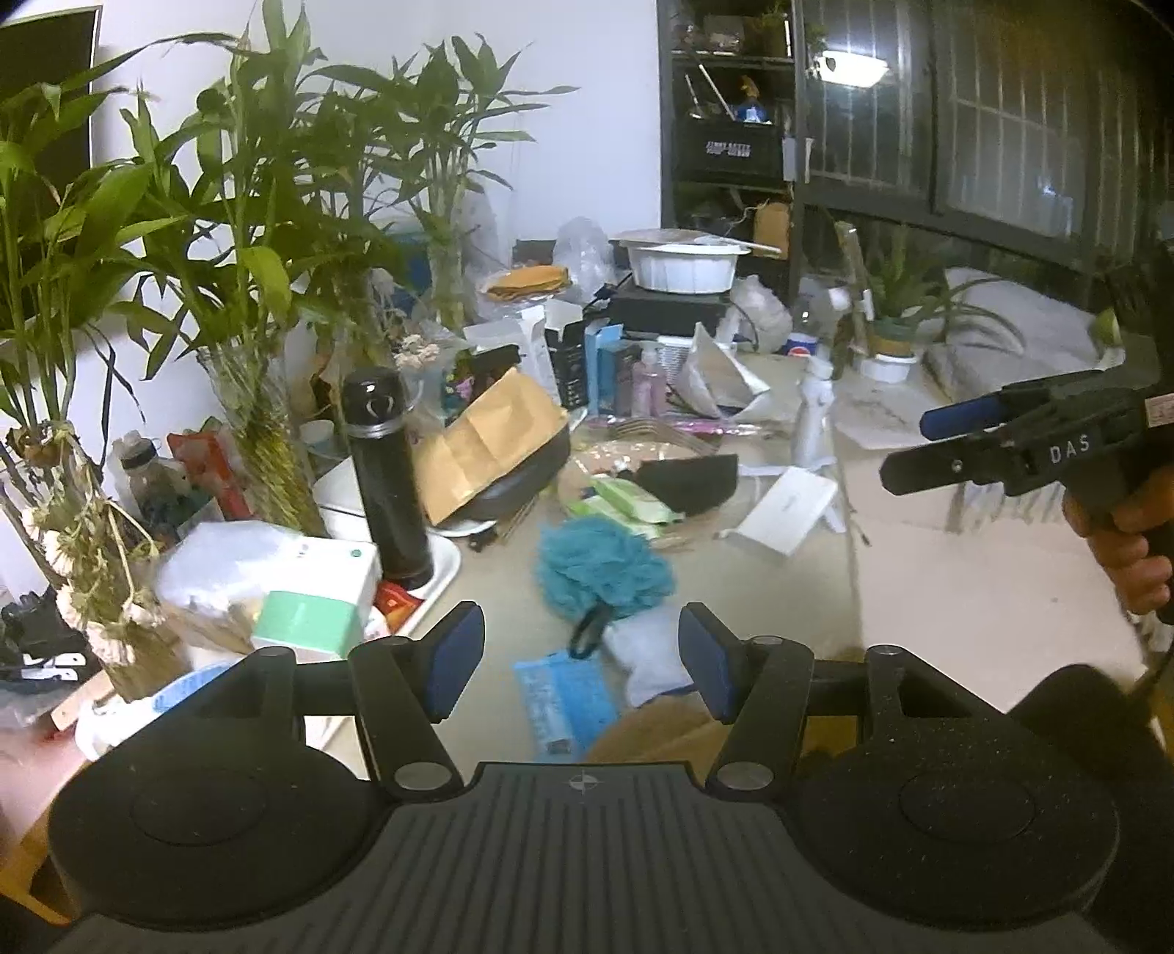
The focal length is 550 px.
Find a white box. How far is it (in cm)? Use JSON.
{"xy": [789, 503], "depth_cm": 66.1}
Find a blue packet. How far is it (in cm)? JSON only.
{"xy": [562, 701], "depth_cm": 44.4}
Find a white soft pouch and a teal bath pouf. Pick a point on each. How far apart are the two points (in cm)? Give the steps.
White soft pouch: at (646, 657), depth ≈ 45.9 cm
Teal bath pouf: at (602, 569), depth ≈ 48.6 cm
Difference across the image ≈ 8.4 cm
Depth difference = 48.6 - 45.9 = 2.7 cm
Distance = √(difference across the image² + depth difference²) = √(8.4² + 2.7²) = 8.8 cm
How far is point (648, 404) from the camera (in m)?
0.900
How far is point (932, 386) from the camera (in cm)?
156.8
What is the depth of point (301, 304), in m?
0.473
